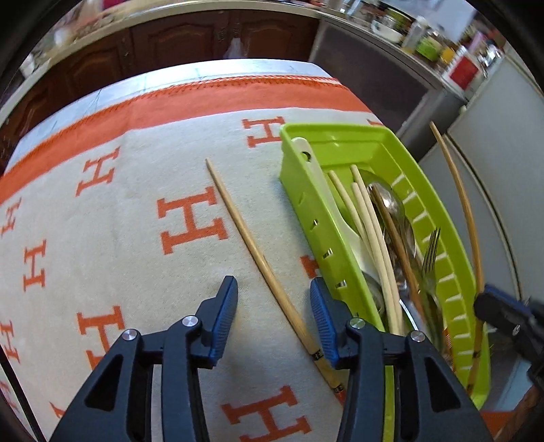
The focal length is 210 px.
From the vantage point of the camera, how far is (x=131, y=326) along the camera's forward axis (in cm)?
10.0

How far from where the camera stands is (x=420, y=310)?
4.47 inches

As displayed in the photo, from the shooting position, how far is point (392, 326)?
0.108 m

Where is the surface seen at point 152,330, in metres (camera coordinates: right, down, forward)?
(-0.073, 0.061, 0.102)

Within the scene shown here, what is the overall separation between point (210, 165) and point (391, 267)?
0.503 ft

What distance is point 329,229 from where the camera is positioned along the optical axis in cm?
10.6

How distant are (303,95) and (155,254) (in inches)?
10.10

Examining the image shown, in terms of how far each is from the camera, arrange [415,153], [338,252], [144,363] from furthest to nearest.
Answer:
[415,153]
[338,252]
[144,363]

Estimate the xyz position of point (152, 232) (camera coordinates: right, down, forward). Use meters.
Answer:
(-0.082, 0.001, 0.128)

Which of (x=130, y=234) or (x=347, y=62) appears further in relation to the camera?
(x=347, y=62)

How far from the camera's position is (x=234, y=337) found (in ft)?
0.364

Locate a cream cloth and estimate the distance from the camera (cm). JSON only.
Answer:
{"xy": [119, 210], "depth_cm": 12.9}

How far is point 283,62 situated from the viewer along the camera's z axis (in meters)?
0.296

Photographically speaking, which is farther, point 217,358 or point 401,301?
point 401,301

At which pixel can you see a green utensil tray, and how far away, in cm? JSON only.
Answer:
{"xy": [340, 143], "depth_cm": 15.5}

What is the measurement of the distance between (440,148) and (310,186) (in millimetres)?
531

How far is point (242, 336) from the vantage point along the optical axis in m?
0.112

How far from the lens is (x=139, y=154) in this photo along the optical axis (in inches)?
6.02

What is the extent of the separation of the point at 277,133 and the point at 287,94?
9.2 cm
